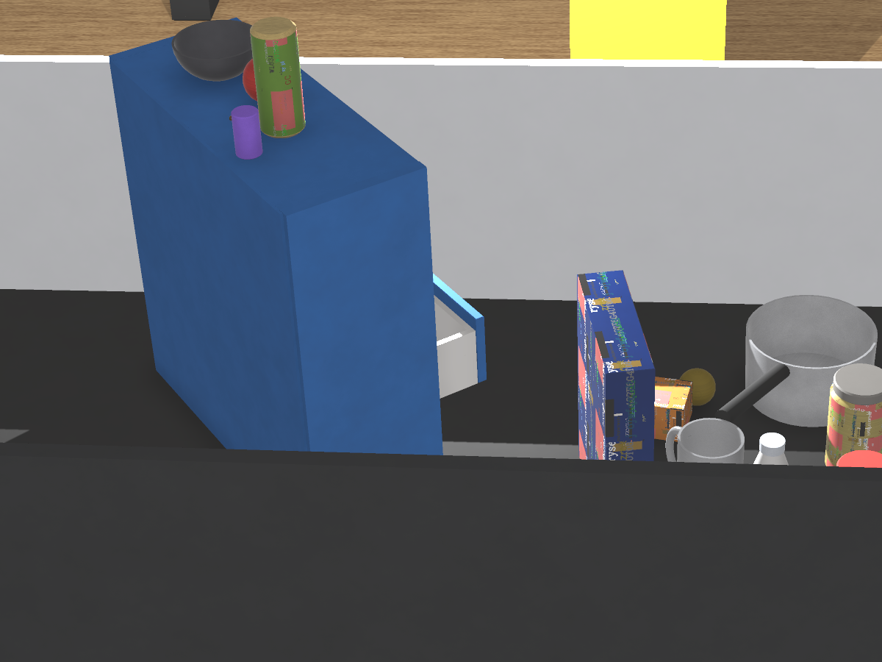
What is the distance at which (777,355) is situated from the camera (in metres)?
2.842

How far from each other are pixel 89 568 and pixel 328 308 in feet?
1.558

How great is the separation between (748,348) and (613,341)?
1.233 feet

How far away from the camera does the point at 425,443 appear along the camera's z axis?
2.568 meters

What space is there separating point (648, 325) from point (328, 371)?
2.146ft

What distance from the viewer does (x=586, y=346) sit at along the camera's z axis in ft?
8.239

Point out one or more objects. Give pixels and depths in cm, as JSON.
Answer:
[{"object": "pot", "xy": [804, 344], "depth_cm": 283.9}, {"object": "cylinder", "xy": [247, 132], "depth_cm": 237.1}]

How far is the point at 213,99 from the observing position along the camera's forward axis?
251.6cm

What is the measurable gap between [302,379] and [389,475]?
49.1 cm

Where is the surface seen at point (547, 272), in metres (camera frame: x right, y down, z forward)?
(0.156, -0.085, 3.037)

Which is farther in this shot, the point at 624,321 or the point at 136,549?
the point at 624,321

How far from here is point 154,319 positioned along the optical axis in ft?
9.239

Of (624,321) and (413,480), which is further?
(624,321)

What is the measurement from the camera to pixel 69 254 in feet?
10.191

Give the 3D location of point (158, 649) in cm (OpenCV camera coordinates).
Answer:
(-28.4, 32.0, 210.0)

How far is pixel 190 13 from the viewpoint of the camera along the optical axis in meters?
5.147

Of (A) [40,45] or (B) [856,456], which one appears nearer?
(B) [856,456]

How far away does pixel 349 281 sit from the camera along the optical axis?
2378 millimetres
